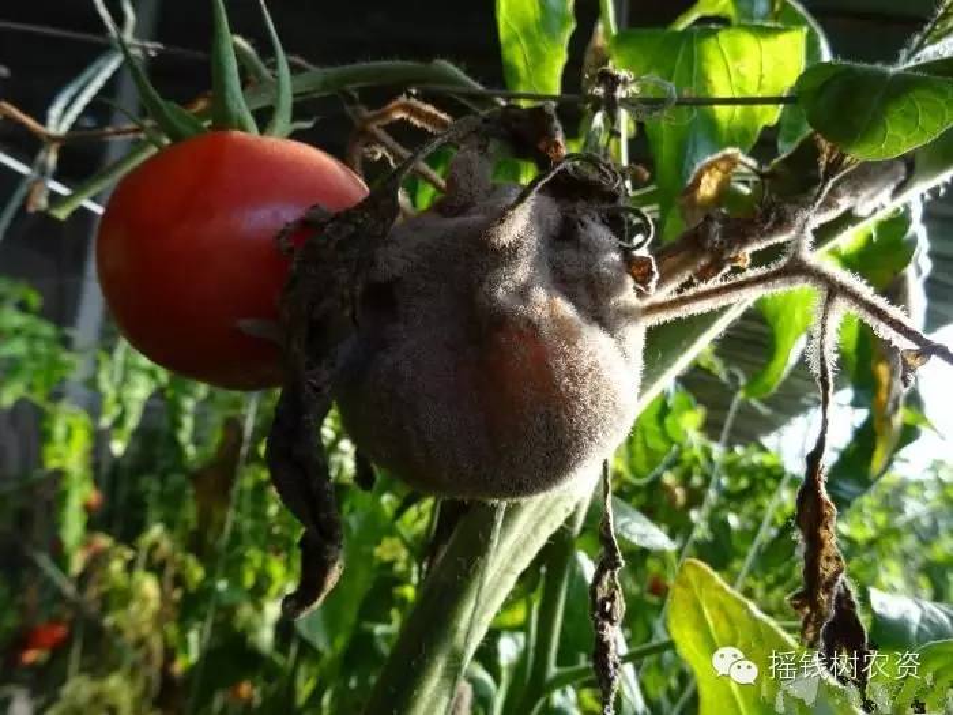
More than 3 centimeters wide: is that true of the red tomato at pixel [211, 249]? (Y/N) Y
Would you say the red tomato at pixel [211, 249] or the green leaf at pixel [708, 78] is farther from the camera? Between the red tomato at pixel [211, 249] and the green leaf at pixel [708, 78], the object deeper in the scene is the green leaf.
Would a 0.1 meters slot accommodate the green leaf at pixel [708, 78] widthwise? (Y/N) Y
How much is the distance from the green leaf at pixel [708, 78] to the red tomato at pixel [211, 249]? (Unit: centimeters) In the real scene, the green leaf at pixel [708, 78] and the red tomato at pixel [211, 249] are separated by 17.5 centimeters, point to point.
